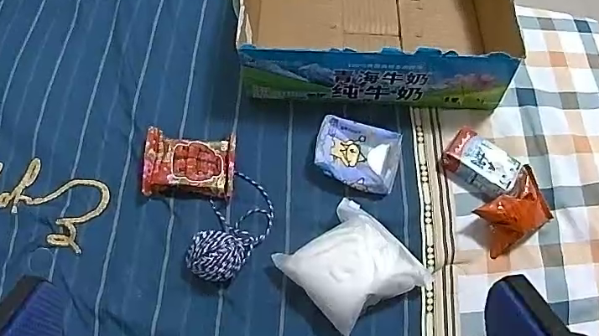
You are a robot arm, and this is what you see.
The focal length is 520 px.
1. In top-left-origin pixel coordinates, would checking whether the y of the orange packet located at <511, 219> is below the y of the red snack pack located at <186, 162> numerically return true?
No.
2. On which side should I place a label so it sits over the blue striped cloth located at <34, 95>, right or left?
Left.
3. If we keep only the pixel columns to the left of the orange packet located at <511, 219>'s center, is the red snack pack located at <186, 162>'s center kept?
Yes.
